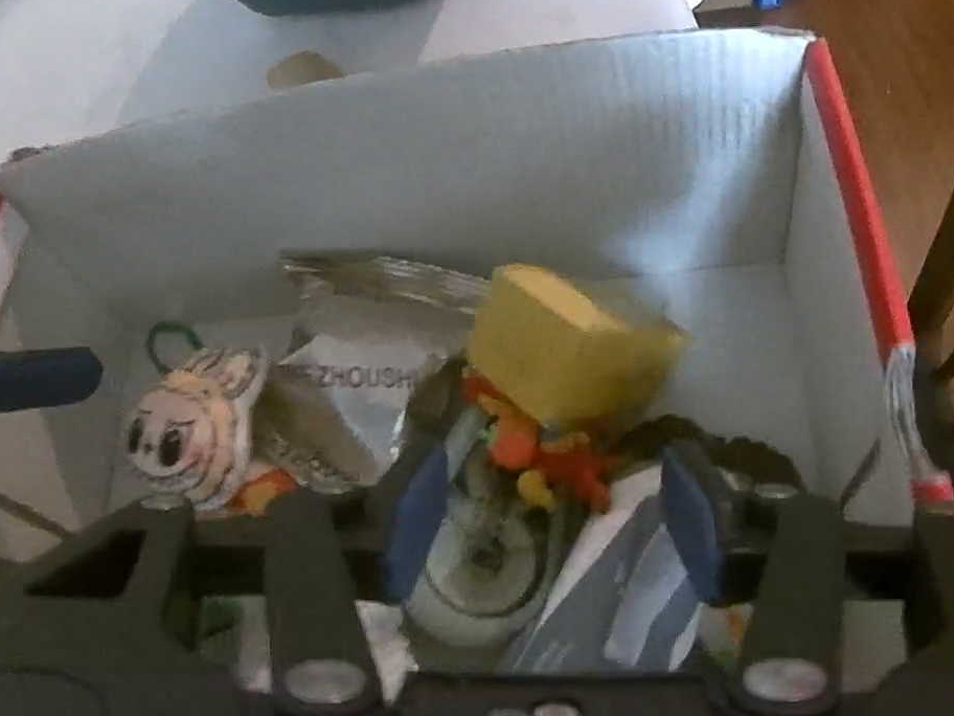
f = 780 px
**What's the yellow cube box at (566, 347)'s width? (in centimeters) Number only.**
3.6

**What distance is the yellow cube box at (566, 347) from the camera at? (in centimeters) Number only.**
18.6

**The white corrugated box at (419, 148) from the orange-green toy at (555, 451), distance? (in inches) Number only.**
3.6

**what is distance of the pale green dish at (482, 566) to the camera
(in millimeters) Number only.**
201

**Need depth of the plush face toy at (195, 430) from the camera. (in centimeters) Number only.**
19.4

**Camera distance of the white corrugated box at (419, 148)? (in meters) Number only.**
0.217

